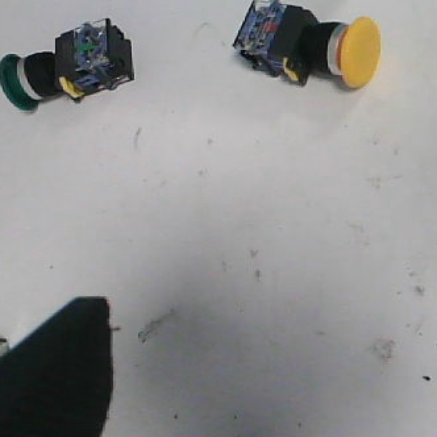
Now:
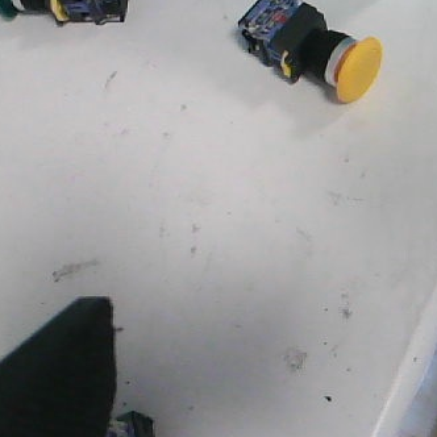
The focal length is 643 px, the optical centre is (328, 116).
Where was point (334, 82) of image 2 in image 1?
[340, 71]
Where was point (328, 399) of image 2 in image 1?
[427, 379]
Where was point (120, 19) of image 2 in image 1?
[129, 77]
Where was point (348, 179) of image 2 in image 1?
[383, 161]
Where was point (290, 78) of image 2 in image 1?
[298, 81]
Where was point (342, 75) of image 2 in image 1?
[345, 62]
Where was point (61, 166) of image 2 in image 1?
[116, 232]
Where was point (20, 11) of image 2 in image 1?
[38, 100]
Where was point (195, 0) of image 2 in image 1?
[191, 37]
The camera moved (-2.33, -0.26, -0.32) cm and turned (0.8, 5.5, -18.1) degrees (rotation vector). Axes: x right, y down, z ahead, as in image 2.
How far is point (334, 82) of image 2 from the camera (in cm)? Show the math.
In image 1: (340, 71)
Lens distortion: small
With the camera's turn undone = (340, 71) rotated by (-0.8, -5.5, 18.1) degrees = (291, 76)
Disparity in x = 291 - 334 = -43 px
Pixels from centre = 291 - 328 = -37 px
Depth = (focal length * move right - pixels from centre * move ahead) / disparity = (643 * (-2.33) - (-37) * (-0.32)) / (-43) = (-1498.19 - 11.84) / (-43) = -1510.03 / (-43) = 35.1 cm
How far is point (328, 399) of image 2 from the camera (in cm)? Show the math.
In image 1: (427, 379)
Lens distortion: small
With the camera's turn undone = (427, 379) rotated by (-0.8, -5.5, 18.1) degrees = (278, 397)
Disparity in x = 278 - 328 = -50 px
Pixels from centre = 278 - 328 = -50 px
Depth = (focal length * move right - pixels from centre * move ahead) / disparity = (643 * (-2.33) - (-50) * (-0.32)) / (-50) = (-1498.19 - 16) / (-50) = -1514.19 / (-50) = 30.3 cm
